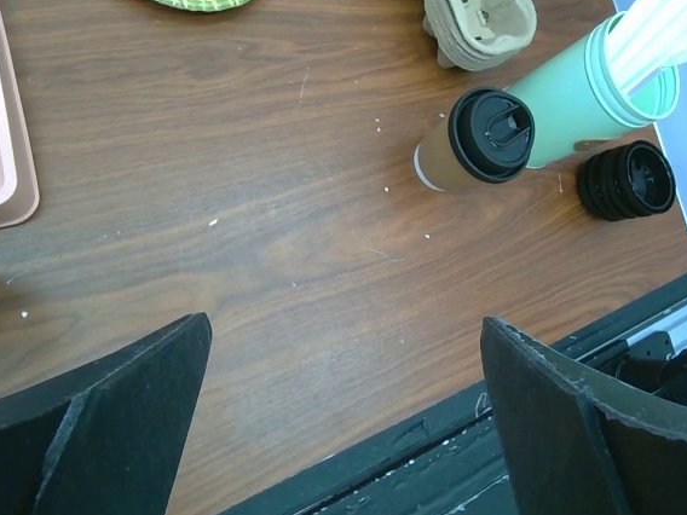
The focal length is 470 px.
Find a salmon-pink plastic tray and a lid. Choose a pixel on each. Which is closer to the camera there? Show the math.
Salmon-pink plastic tray: at (5, 175), depth ≈ 31.3 cm
Lid: at (491, 122), depth ≈ 41.5 cm
Depths: 31.3 < 41.5
Closer to the camera: salmon-pink plastic tray
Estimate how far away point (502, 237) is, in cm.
53.6
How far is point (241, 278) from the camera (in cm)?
40.7
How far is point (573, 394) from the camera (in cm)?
8.5
